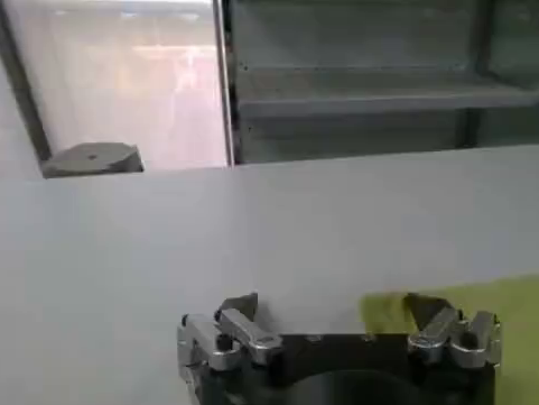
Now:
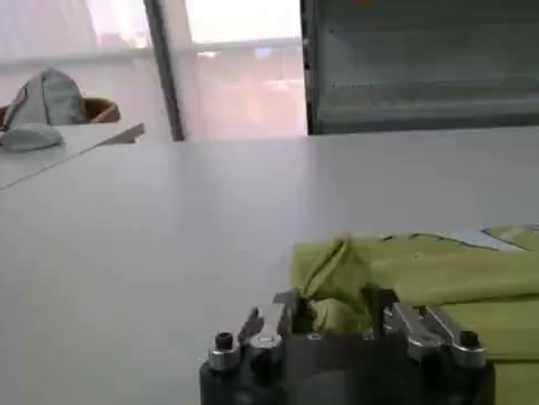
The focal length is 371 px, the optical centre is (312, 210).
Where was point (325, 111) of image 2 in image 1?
[245, 104]
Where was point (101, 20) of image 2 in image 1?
out of view
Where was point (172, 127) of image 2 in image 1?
[20, 111]
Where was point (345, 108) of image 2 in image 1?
[271, 99]
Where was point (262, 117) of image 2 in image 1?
[151, 100]
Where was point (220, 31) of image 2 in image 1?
out of view
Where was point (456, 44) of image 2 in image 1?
[377, 27]
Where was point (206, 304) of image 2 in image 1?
out of view
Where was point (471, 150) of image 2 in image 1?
[523, 198]
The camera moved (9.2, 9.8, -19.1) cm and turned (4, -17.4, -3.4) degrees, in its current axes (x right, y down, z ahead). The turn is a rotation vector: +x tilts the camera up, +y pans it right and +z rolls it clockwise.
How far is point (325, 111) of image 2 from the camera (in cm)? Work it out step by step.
Same point in image 1: (245, 104)
Lens distortion: small
Without the rotation = (245, 104) rotated by (-4, 17.4, 3.4) degrees = (364, 132)
Shift in x = 364 - 325 = 39 px
Pixels from centre = 364 - 312 = 52 px
Depth = (focal length * move right - pixels from centre * move ahead) / shift = (371 * 9.2 - 52 * (-19.1)) / 39 = (3413.2 - (-993.2)) / 39 = 4406.4 / 39 = 113.0 cm
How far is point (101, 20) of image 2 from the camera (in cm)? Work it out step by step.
Same point in image 1: out of view, so can't triangulate
Depth by eye ~ 160.3 cm
